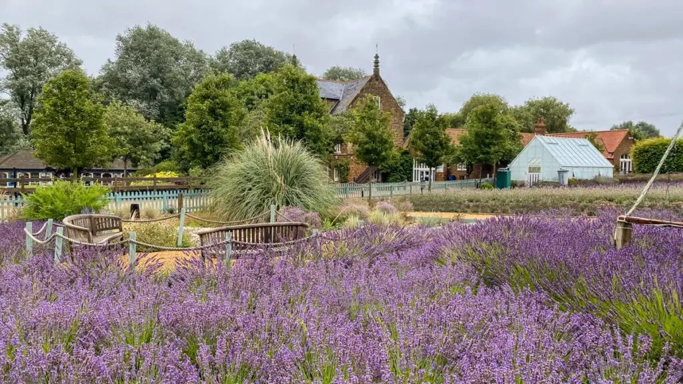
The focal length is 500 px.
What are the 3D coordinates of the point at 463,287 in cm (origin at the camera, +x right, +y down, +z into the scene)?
(102, 80, 424)

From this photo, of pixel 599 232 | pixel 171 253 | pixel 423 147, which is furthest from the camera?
pixel 423 147

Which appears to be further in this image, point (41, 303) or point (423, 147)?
point (423, 147)

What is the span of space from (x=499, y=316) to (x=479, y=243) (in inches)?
92.6

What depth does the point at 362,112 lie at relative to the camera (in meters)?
25.6

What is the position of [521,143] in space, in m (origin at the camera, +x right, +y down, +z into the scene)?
(14.58, -3.92, 40.88)

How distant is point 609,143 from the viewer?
4738cm

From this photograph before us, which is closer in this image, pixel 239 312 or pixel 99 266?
pixel 239 312

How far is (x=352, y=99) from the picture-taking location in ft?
126

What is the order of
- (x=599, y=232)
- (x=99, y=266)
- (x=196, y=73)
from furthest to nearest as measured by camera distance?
(x=196, y=73)
(x=599, y=232)
(x=99, y=266)

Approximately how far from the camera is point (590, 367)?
2.43m

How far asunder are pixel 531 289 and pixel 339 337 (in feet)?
6.96

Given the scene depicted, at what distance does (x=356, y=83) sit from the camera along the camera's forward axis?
136 ft

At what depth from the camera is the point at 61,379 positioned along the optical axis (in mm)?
2129

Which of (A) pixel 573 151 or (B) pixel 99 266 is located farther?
(A) pixel 573 151

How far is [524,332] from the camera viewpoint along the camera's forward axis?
255cm

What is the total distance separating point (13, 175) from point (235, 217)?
106 feet

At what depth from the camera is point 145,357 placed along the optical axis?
2225 millimetres

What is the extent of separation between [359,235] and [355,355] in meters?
4.69

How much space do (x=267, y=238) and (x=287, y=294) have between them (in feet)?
9.42

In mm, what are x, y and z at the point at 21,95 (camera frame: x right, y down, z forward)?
(-26362, -7999, 41531)

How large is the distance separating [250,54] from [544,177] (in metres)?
34.3

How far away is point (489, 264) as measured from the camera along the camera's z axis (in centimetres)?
455
